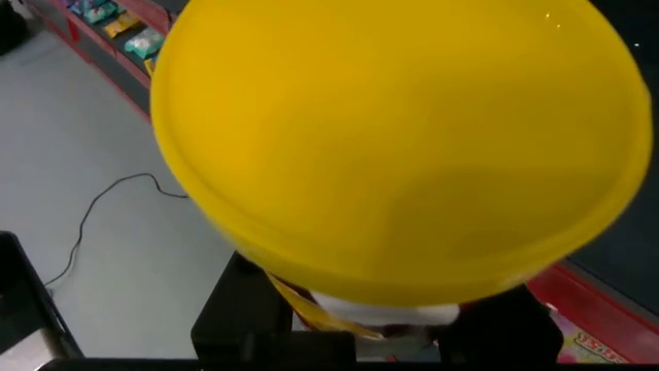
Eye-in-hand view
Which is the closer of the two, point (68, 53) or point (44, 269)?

point (44, 269)

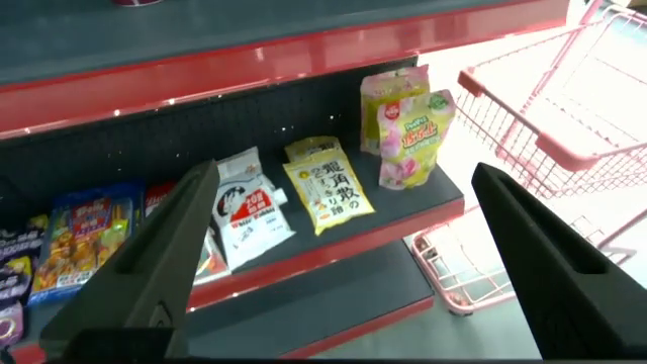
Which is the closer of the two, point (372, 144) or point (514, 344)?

point (372, 144)

